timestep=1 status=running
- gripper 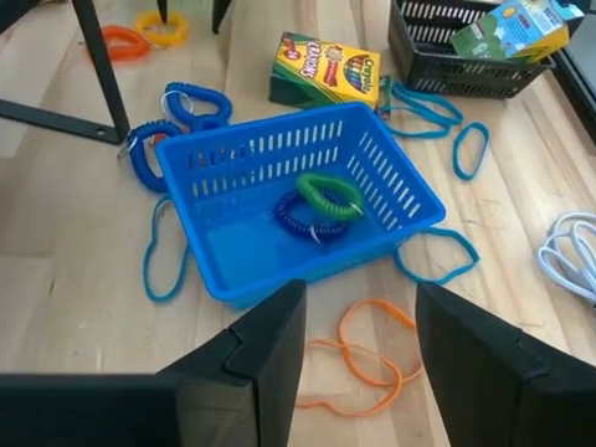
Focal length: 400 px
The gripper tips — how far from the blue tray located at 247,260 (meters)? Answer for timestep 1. 0.175 m.
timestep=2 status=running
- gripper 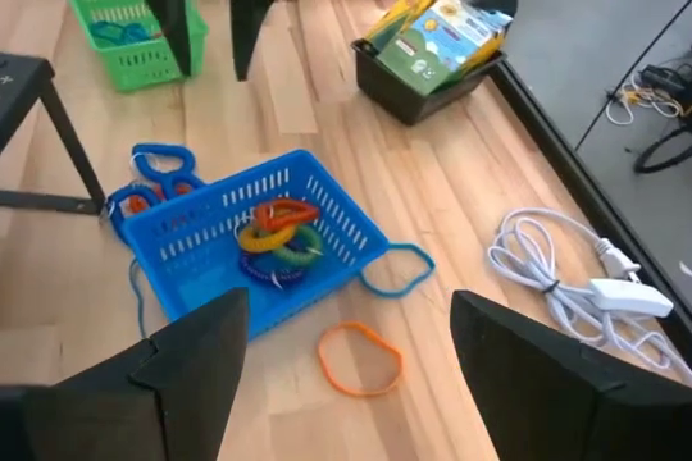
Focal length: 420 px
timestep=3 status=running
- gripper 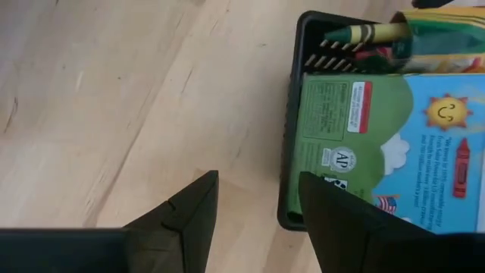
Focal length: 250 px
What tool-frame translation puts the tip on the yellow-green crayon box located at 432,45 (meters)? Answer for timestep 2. Right by 0.104 m, up by 0.086 m and forward by 0.369 m.
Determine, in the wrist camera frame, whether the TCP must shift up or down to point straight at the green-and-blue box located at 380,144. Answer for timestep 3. Up.
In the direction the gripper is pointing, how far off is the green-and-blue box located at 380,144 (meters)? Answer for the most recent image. 0.006 m.
